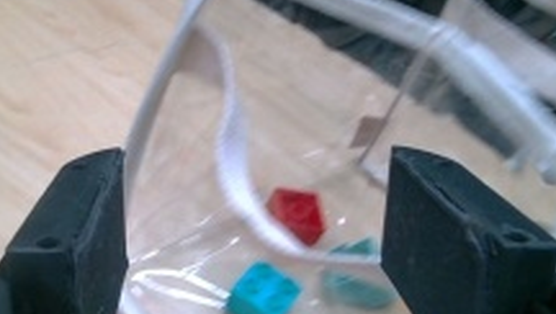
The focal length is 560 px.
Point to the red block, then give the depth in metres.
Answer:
(297, 214), 0.374 metres

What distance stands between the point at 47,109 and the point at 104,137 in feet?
0.183

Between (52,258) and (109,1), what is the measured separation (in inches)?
22.76

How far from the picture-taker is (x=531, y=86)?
342 millimetres

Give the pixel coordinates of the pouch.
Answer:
[384, 160]

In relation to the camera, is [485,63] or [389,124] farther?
[389,124]

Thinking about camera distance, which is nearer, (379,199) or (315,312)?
(315,312)

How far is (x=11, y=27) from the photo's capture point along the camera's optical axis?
0.505 m

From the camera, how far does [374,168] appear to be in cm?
46.9

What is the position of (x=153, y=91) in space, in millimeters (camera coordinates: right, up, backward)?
(-54, 28, -237)

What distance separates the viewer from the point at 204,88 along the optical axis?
24.5 cm

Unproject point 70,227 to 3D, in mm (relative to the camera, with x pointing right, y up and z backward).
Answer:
(-27, -9, -71)

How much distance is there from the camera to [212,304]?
0.330m

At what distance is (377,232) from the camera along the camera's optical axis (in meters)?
0.418

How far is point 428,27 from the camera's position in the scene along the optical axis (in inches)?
8.18

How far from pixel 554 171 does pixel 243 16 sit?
127mm

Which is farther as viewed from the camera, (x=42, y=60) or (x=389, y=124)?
(x=42, y=60)

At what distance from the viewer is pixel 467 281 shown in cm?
7.9

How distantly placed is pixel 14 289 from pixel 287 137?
412mm
